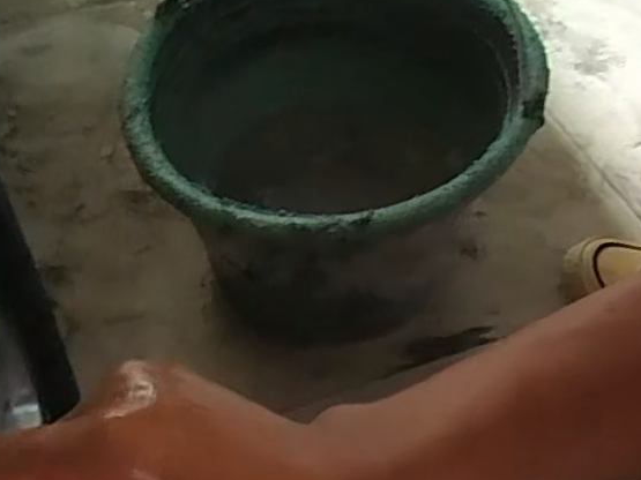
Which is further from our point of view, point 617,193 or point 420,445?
point 617,193

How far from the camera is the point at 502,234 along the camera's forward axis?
25.28 inches

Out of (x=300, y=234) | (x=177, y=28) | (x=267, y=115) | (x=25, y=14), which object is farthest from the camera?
(x=25, y=14)

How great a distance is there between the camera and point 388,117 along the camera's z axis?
23.81 inches

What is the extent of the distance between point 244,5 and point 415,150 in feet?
0.635

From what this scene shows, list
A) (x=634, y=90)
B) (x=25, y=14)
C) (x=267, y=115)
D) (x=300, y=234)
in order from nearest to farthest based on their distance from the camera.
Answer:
(x=300, y=234) < (x=267, y=115) < (x=634, y=90) < (x=25, y=14)

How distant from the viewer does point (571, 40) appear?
828mm

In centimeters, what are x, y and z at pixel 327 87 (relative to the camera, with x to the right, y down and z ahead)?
(0.6, -13.3, 60.2)

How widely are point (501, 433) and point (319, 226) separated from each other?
177mm

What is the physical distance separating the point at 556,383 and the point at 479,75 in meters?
0.376

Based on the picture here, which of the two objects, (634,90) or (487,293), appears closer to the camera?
(487,293)

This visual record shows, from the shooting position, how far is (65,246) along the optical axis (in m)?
0.639

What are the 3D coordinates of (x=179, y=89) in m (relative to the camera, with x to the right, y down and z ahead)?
(-0.111, -0.119, 0.547)

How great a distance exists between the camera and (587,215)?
0.669 metres

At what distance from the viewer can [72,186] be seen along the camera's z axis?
682 mm

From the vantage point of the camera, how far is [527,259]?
2.073 ft

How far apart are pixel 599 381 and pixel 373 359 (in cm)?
32.4

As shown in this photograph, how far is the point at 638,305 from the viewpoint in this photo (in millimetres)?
293

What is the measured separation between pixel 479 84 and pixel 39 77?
505 mm

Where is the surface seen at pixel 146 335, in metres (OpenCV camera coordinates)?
(-0.146, 0.079, 0.590)

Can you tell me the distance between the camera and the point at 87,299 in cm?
60.8

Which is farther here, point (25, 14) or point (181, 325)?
point (25, 14)

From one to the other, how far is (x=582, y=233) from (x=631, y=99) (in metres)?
0.205
